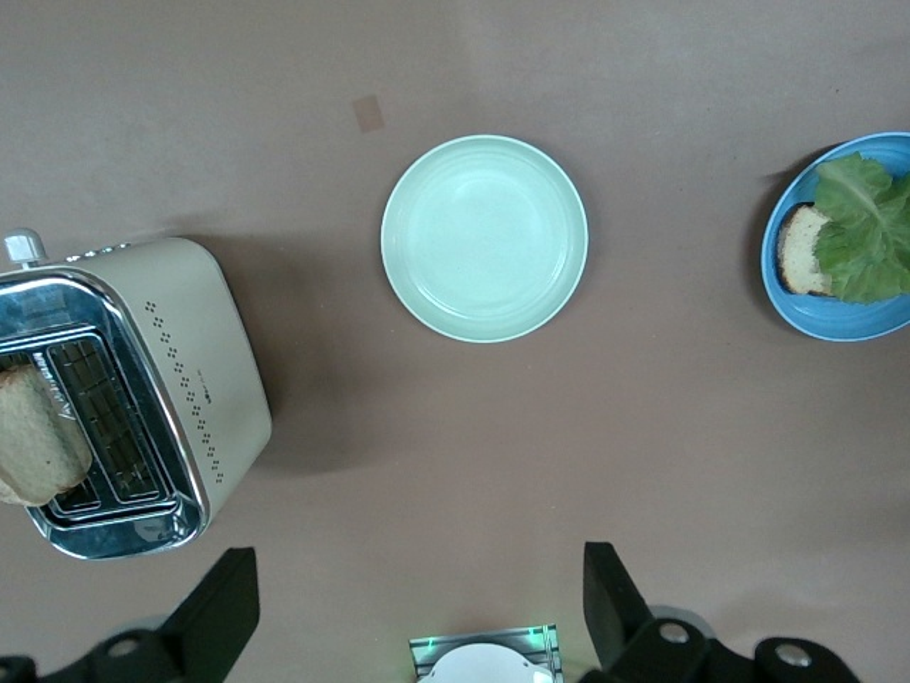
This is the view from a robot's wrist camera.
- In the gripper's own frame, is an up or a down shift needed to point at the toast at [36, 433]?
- down
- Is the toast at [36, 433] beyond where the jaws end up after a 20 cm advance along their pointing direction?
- yes
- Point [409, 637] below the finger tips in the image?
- yes
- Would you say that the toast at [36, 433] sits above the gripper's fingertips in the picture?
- yes
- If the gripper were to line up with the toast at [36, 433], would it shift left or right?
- left
